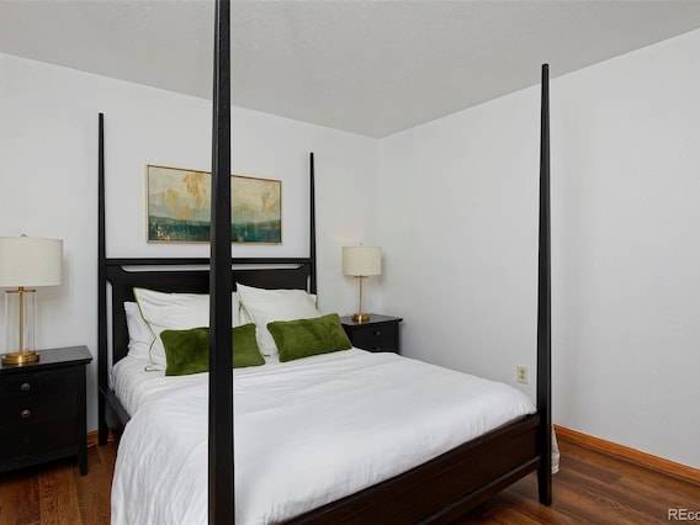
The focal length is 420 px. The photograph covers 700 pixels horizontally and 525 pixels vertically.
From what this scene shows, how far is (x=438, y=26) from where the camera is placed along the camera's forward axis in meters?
2.21

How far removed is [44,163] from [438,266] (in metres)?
2.94

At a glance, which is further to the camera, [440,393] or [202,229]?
[202,229]

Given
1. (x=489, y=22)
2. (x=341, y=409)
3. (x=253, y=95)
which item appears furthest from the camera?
(x=253, y=95)

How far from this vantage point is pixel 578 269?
2.75m

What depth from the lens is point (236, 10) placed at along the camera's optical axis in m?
2.04

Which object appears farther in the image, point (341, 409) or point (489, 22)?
point (489, 22)

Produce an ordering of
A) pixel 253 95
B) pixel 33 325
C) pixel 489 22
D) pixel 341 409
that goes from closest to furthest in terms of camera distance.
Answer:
pixel 341 409
pixel 489 22
pixel 33 325
pixel 253 95

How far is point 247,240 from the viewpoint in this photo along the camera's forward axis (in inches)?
136

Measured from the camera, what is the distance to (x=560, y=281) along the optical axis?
285 cm

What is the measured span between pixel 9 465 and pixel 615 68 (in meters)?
4.05

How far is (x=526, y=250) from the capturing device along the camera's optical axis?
3.03m

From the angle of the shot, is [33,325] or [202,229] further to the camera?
[202,229]

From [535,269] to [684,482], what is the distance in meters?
1.42

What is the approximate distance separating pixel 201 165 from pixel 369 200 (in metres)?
1.67

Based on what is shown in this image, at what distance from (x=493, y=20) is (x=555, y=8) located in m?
0.28

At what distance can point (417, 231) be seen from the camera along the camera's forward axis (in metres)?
3.90

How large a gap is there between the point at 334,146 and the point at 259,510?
330 centimetres

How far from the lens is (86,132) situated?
2.78 metres

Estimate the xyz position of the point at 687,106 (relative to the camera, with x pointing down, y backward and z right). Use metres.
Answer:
(-0.84, -2.28, 1.83)

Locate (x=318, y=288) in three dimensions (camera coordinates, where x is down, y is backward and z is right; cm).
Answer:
(24, -386, -28)

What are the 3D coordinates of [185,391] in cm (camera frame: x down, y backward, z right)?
(58, -191, -74)

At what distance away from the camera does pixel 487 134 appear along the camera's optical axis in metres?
3.30
